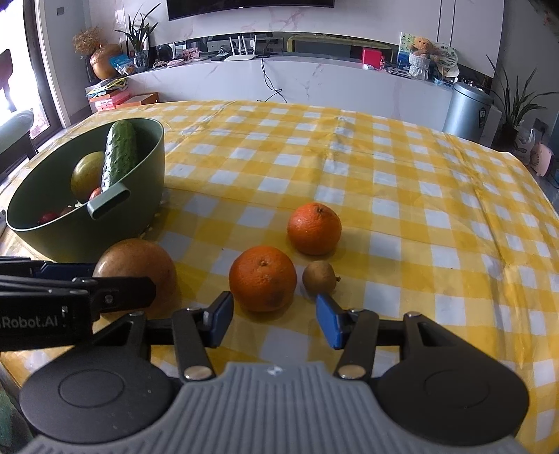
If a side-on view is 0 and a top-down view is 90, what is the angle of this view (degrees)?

45

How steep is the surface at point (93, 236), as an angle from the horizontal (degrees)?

75

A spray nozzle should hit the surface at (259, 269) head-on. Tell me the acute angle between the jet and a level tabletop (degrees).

80

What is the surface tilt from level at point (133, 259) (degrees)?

23

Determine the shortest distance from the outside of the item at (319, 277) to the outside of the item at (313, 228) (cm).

2

